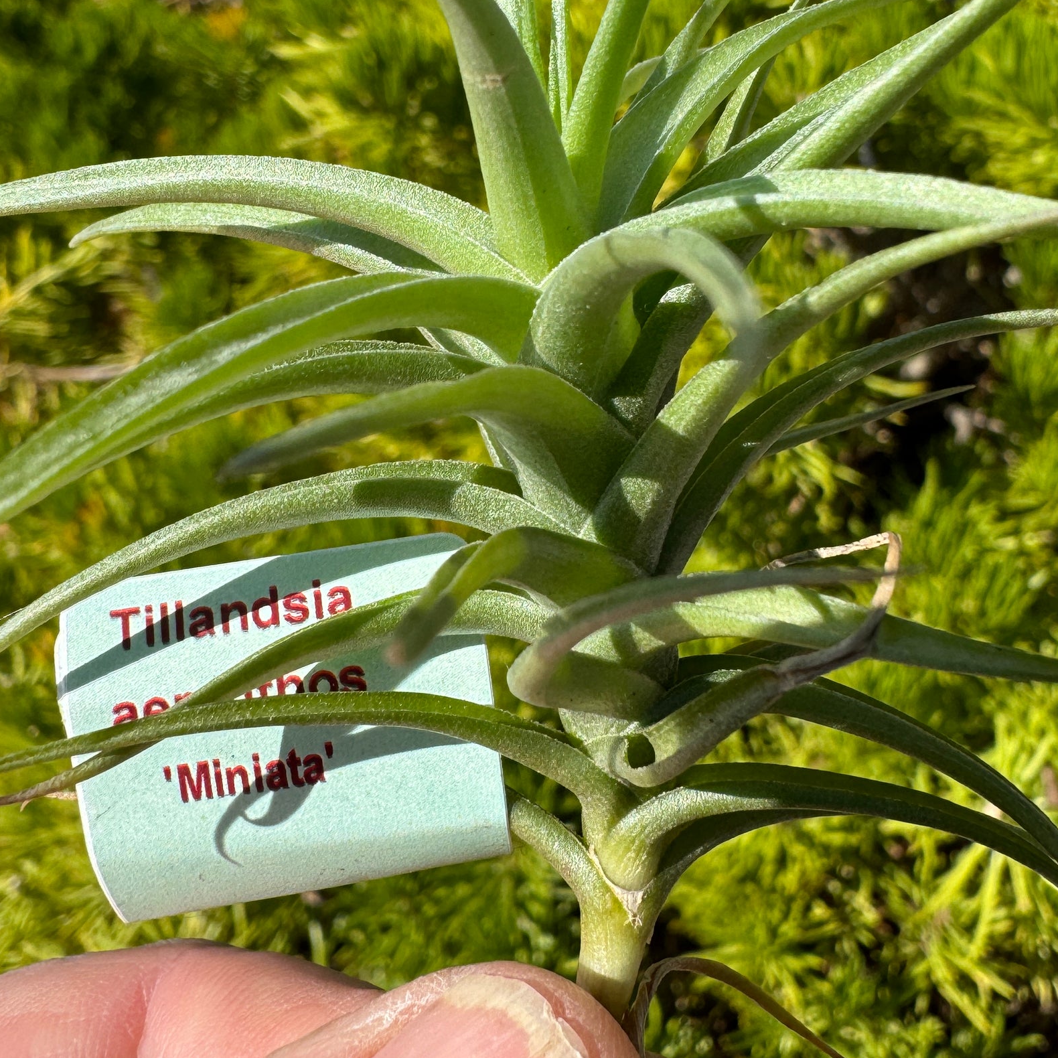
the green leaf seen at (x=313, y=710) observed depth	4 in
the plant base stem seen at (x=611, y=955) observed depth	4 in
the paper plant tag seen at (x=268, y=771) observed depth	4 in
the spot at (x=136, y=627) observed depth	4 in
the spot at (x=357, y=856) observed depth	4 in
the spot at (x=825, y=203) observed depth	3 in
